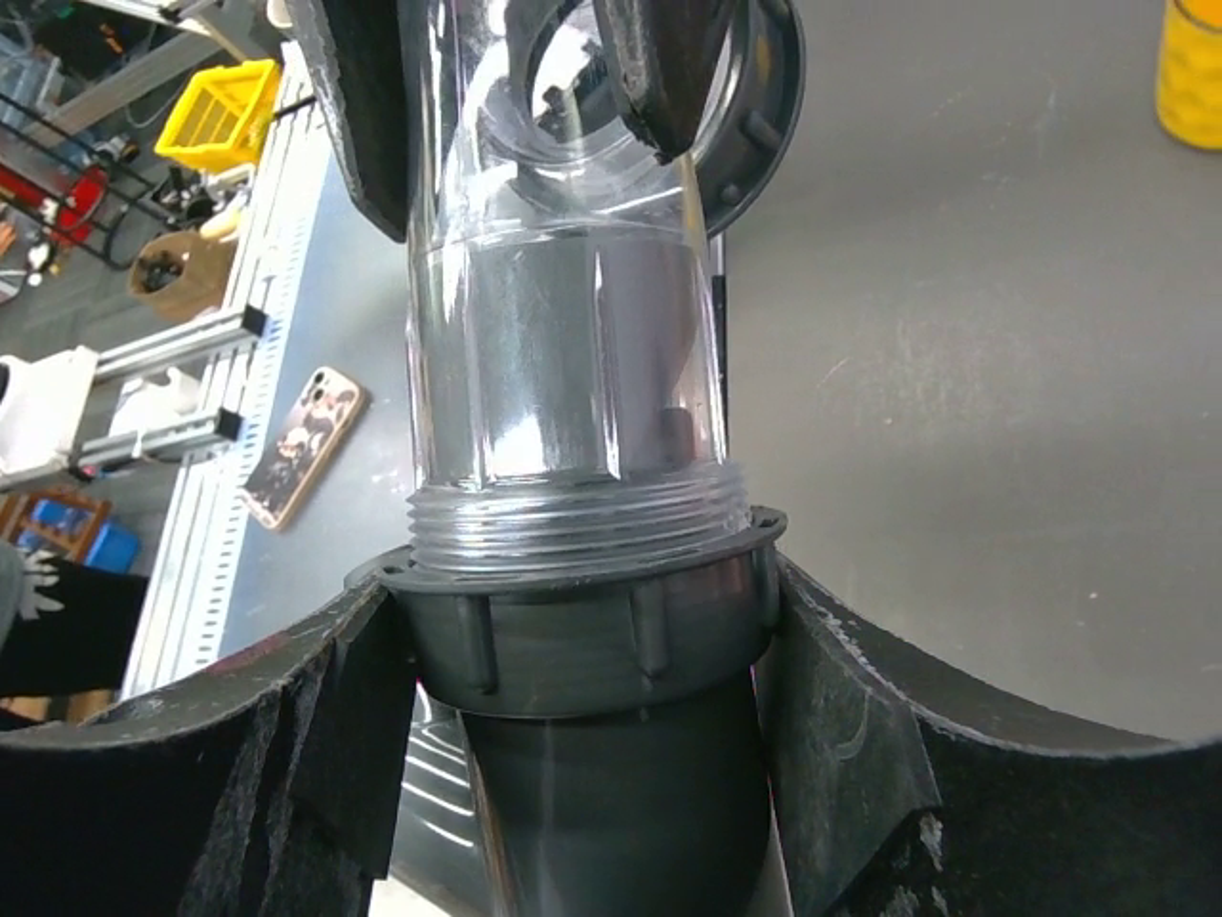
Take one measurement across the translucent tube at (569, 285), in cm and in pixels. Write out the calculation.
Physical span ≈ 4.5 cm
Edge pixels: (411, 289), (705, 282)
Span in pixels = √((705 − 411)² + (289 − 282)²) = 294 px
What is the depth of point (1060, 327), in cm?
42.4
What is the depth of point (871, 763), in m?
0.083
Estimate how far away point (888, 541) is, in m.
0.429
